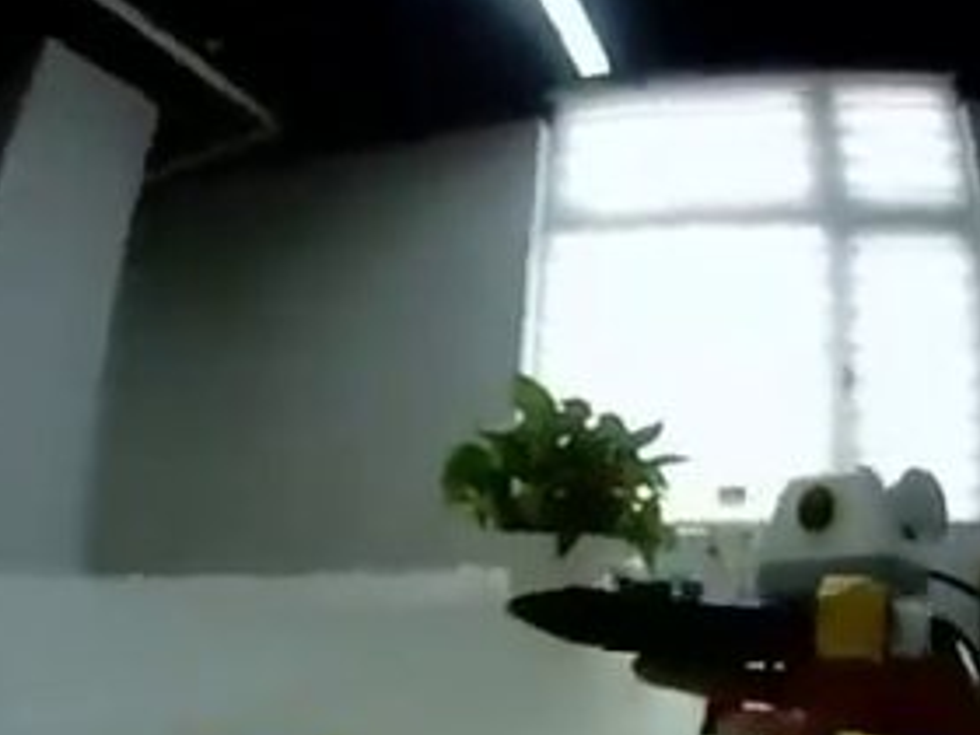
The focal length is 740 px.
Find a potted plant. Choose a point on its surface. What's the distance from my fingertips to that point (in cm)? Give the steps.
Where the fingertips would meet: pixel (553, 694), depth ≈ 12.4 cm
Potted plant: pixel (572, 484), depth ≈ 112.9 cm
Ahead = object depth − fingertip depth = 112.9 − 12.4 = 100.5 cm
Right of the fingertips ≈ 0.9 cm
Down from the fingertips ≈ 6.6 cm
Distance = √(ahead² + right² + down²) = √(100.5² + 0.9² + 6.6²) = 100.7 cm
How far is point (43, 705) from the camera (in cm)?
35.4
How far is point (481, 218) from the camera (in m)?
2.99
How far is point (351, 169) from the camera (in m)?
3.24
